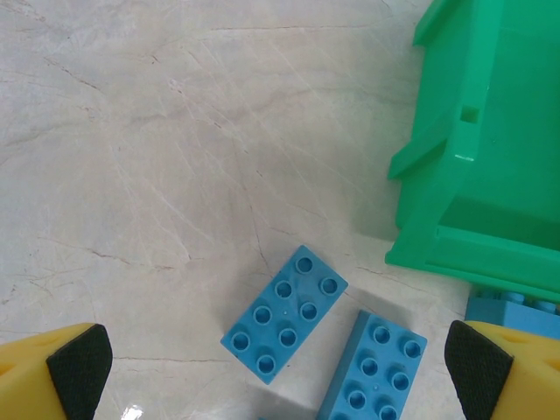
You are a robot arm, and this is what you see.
- In terms of distance to the camera, which is greater: the blue brick located at <290, 306> or the green container?
- the green container
- Compared to 3 inches, is the blue brick located at <290, 306> wider? Answer yes or no.
- no
- Any idea how far the green container located at <488, 174> is from the blue lego located at <370, 385> (inches)? Round it. Spell it out.
- five inches
- How far off is the blue lego located at <370, 385> from whoever took this picture (inches)? Round it. Spell it out.
- six inches
